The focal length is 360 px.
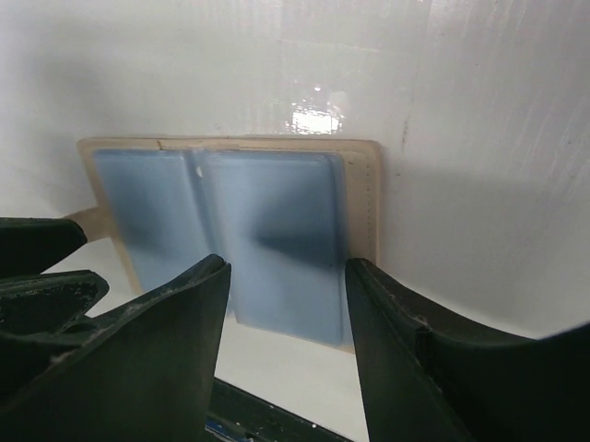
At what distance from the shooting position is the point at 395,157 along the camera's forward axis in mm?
130

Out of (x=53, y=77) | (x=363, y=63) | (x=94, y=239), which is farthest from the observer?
(x=94, y=239)

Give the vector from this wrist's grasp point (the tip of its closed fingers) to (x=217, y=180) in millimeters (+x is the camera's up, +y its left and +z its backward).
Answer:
(36, 32, -17)

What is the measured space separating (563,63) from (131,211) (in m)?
0.198

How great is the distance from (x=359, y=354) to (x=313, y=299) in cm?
5.4

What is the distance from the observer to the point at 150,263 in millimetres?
215

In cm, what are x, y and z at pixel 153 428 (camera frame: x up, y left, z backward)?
(-4.4, 2.9, -7.5)

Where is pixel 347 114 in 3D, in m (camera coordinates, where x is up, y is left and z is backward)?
(0.038, -0.020, -0.131)

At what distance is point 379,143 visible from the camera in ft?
0.428

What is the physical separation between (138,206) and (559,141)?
0.187 m

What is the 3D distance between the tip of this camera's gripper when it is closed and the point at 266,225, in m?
0.024

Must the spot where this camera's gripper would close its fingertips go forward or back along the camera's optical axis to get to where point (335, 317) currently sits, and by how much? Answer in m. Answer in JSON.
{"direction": "forward", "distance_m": 0.025}

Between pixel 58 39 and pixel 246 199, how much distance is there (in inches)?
4.65

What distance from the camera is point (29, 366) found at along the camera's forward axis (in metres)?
0.042

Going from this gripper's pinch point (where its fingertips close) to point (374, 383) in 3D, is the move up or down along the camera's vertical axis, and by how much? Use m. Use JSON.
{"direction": "down", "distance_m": 0.028}

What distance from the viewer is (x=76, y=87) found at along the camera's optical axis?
0.588ft

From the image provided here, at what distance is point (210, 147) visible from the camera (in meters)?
0.162

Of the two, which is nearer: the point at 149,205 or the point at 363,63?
the point at 363,63

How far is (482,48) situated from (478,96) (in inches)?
0.54

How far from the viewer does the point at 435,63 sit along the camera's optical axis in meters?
0.112

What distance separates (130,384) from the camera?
0.062 metres

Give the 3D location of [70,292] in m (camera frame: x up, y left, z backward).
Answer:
(-0.032, 0.096, -0.155)

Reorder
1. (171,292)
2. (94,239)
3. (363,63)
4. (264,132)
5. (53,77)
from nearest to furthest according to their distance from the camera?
1. (171,292)
2. (363,63)
3. (264,132)
4. (53,77)
5. (94,239)

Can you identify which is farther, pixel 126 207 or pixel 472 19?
pixel 126 207

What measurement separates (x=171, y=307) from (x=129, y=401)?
0.088ft

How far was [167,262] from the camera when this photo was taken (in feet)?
0.680

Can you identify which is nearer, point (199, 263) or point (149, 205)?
point (199, 263)
